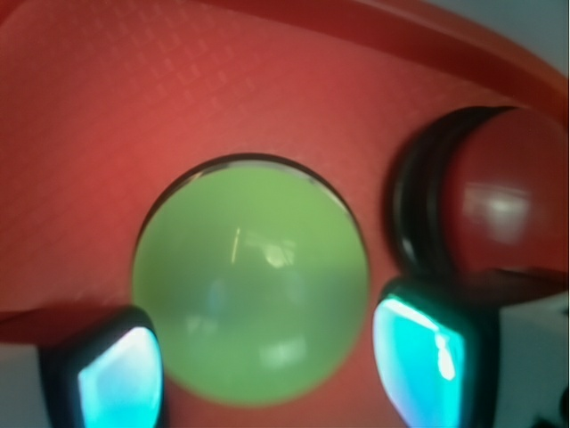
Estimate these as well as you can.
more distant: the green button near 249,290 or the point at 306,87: the point at 306,87
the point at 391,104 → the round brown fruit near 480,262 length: not in this picture
